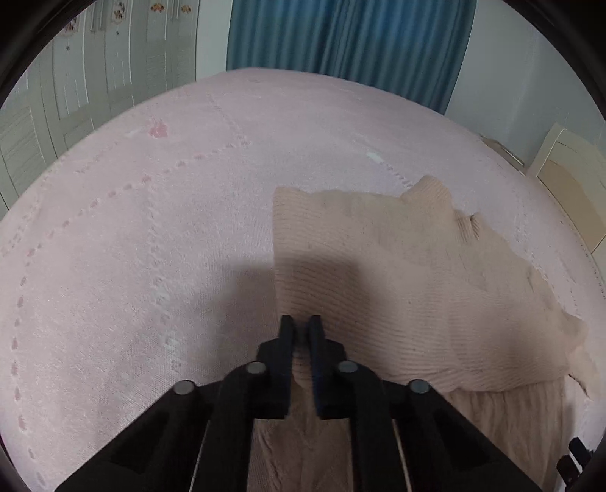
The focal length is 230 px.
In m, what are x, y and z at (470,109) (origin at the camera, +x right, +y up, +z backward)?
(1.442, 1.290, -1.223)

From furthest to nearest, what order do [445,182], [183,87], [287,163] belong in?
[183,87]
[445,182]
[287,163]

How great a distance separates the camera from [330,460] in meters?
0.083

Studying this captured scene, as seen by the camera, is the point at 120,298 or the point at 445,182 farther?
the point at 445,182

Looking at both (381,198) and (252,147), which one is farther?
(252,147)

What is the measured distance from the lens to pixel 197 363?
11.3cm

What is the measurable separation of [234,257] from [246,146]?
0.184 m

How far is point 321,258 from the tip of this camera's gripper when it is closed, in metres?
0.044

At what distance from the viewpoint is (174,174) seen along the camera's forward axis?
0.217 metres

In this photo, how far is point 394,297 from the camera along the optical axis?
0.148 m

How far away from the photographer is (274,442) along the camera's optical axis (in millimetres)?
88

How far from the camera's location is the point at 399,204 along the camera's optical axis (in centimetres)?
20.9

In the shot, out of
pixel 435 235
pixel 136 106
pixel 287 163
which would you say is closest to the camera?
pixel 435 235

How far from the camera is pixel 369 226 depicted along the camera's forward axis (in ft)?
0.605

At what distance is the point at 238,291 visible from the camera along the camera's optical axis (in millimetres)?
146

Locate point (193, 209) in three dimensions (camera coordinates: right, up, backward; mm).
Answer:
(-94, 47, -186)

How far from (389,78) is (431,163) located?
5.337 feet

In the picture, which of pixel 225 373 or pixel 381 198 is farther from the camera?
pixel 381 198

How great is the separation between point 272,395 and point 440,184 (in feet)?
0.853

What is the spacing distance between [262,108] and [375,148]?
9.42 inches

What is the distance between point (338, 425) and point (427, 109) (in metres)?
1.430

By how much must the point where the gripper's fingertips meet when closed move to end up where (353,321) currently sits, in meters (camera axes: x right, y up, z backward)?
(0.032, 0.000, -0.002)

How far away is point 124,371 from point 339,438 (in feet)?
0.417

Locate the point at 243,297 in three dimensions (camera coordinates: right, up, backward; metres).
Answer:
(-0.036, -0.022, -0.144)

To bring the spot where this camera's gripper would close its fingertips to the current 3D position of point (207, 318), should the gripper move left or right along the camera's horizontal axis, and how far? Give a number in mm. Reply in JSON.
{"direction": "left", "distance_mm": 56}

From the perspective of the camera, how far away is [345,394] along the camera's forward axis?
70 millimetres

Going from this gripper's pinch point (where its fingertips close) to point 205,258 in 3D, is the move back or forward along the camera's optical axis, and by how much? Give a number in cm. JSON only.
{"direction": "forward", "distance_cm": 2.7}
